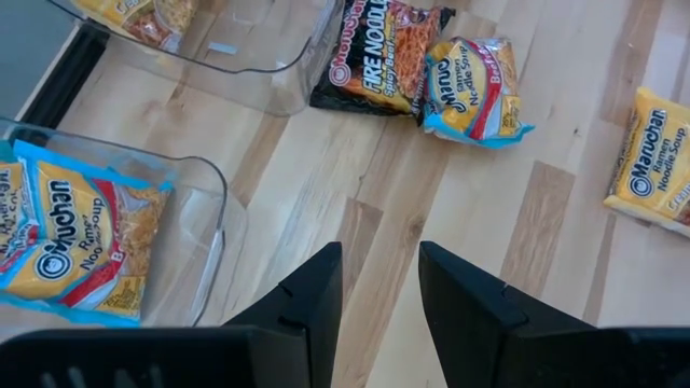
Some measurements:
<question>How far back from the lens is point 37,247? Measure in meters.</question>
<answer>Approx. 0.261 metres.</answer>
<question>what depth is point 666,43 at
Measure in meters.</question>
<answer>Approx. 0.418 metres.</answer>
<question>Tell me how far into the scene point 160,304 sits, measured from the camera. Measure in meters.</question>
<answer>Approx. 0.342 metres.</answer>
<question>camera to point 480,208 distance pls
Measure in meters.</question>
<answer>Approx. 0.370 metres.</answer>
